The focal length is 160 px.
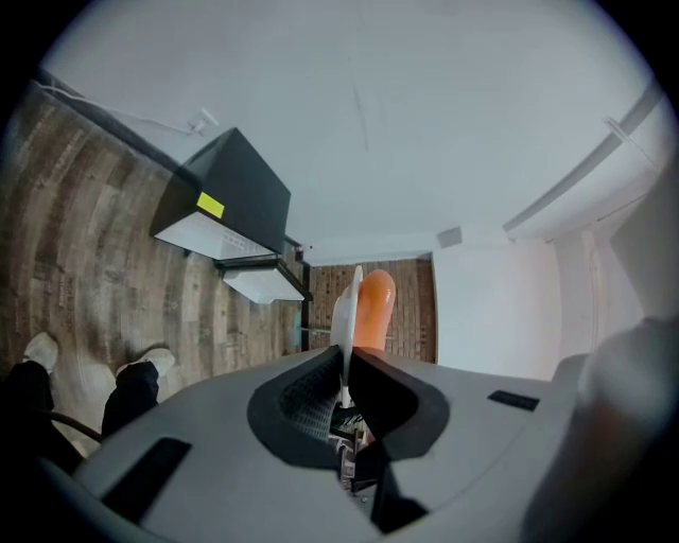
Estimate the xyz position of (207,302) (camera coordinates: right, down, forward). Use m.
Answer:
(-0.740, 0.179, 0.728)

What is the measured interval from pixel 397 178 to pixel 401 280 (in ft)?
3.59

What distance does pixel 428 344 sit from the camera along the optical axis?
1406 millimetres

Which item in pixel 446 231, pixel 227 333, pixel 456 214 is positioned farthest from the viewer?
pixel 446 231

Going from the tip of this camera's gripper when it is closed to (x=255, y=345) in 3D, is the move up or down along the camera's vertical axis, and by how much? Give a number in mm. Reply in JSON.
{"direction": "down", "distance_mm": 503}

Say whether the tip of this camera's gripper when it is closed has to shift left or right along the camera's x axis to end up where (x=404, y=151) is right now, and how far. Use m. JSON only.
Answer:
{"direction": "right", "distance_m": 0.248}

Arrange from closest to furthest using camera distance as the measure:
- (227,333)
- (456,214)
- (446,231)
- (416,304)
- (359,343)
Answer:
(359,343)
(227,333)
(456,214)
(446,231)
(416,304)

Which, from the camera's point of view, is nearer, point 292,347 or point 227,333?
point 227,333

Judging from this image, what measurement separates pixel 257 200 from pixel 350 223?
0.76 m

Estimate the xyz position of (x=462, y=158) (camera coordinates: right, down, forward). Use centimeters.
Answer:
(52.7, -49.0, 51.3)

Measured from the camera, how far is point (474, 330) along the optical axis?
3.852ft

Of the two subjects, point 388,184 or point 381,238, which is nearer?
point 388,184

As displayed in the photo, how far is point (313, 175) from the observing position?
0.68 meters

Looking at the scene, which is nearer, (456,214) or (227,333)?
(227,333)

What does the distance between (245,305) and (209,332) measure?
0.32 m

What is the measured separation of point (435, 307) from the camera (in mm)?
1372

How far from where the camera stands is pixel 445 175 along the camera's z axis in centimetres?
63.6

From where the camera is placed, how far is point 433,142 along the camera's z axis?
0.47m

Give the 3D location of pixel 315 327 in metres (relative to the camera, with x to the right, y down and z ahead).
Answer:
(-0.284, 0.635, 1.724)

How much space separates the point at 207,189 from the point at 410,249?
1461mm

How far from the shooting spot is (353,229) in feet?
4.25

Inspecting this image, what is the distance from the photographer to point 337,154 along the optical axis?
1.845ft

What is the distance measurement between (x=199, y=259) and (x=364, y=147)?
3.150 feet

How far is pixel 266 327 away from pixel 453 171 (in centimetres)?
159.1

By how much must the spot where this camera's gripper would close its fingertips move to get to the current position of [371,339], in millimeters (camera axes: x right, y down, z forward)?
(15, -1, 3)

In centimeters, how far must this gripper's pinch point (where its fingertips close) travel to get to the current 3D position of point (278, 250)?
62.9

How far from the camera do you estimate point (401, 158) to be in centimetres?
57.3
